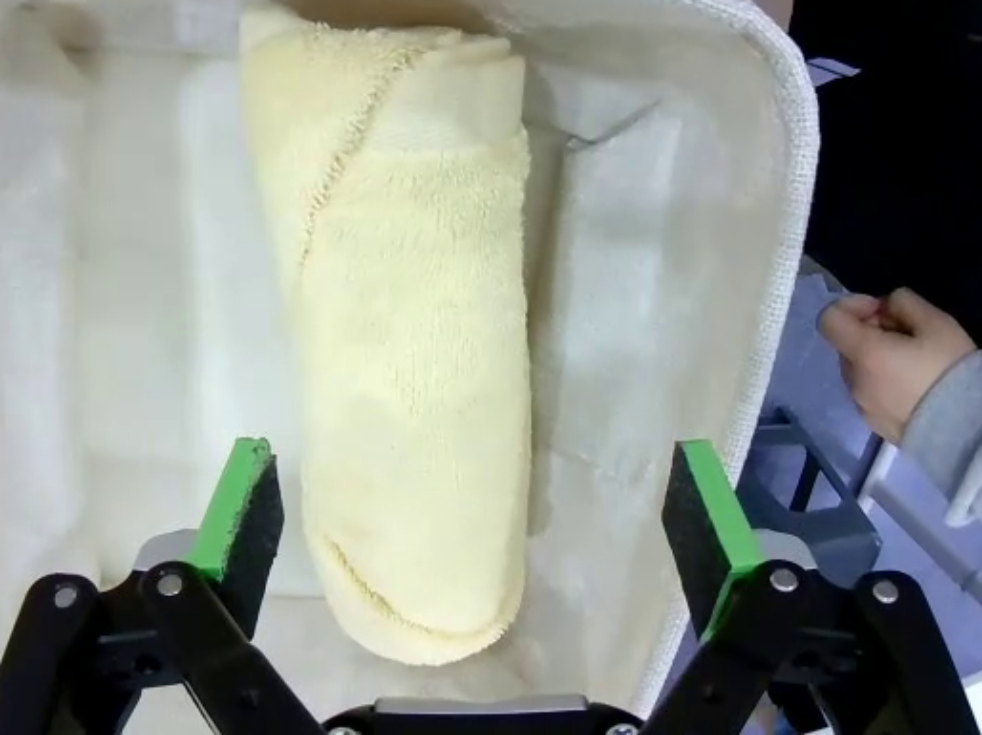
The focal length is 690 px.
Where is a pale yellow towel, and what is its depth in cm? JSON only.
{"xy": [409, 315], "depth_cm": 18.3}
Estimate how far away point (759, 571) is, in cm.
9.9
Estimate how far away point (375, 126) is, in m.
0.165
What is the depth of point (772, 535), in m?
0.109
